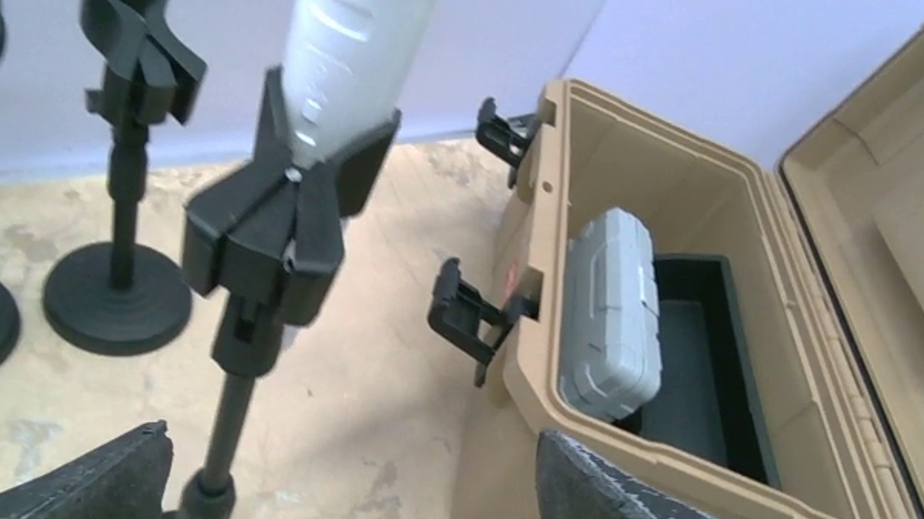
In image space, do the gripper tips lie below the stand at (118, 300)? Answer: yes
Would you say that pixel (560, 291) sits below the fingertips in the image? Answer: no
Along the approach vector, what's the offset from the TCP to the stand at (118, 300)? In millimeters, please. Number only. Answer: 270
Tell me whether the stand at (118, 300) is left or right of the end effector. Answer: left
